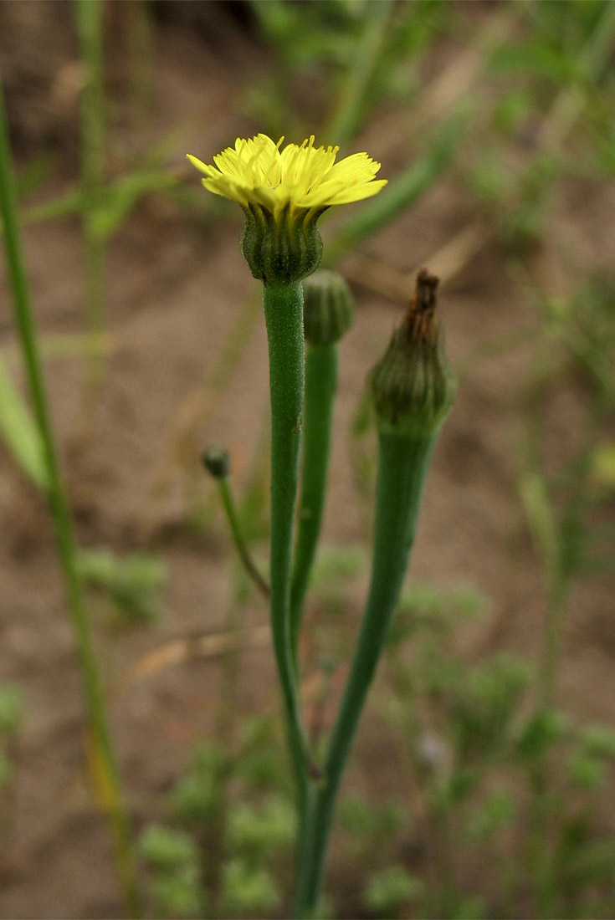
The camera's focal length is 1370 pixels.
What distance is there between the small green bud seen at (415,370) and the thick green stem seen at (284,496)? In millimetres, please.
12 millimeters.
